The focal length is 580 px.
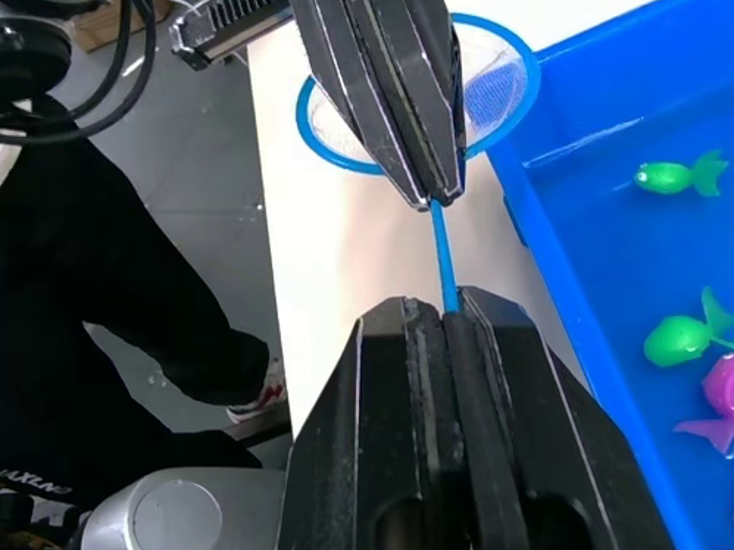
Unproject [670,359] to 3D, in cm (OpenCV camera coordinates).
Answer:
(11.5, 3.2, 21.1)

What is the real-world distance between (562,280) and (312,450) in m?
0.146

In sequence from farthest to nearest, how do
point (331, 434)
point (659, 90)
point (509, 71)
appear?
1. point (659, 90)
2. point (509, 71)
3. point (331, 434)

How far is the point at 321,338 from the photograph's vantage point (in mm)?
327

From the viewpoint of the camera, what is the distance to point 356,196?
37.8 cm

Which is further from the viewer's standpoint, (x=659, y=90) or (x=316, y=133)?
(x=659, y=90)

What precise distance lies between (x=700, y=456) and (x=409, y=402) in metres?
0.183

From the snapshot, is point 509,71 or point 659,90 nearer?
point 509,71

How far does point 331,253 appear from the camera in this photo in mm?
359

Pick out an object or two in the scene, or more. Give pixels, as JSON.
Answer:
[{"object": "net", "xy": [497, 90]}]

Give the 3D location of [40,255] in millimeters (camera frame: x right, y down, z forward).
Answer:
(-313, -19, 571)

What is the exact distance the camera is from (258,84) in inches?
19.89

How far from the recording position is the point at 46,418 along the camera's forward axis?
0.570m

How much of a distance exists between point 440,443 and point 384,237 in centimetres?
28.8

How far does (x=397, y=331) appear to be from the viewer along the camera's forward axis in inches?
2.96

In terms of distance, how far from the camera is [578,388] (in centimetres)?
6.6

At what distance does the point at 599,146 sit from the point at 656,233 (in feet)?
0.183

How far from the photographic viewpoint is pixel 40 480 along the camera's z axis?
0.589 meters
